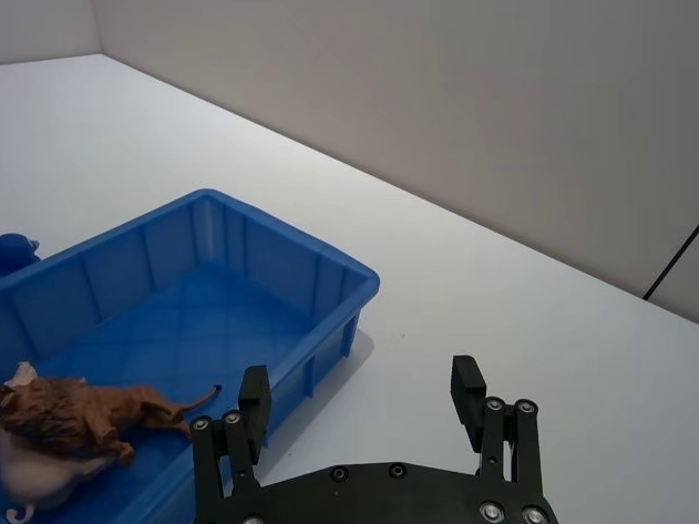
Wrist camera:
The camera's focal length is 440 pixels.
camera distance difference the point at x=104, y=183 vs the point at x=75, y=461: 26.1 centimetres
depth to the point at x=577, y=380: 35.4 centimetres
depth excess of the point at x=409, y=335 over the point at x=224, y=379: 6.4 centimetres
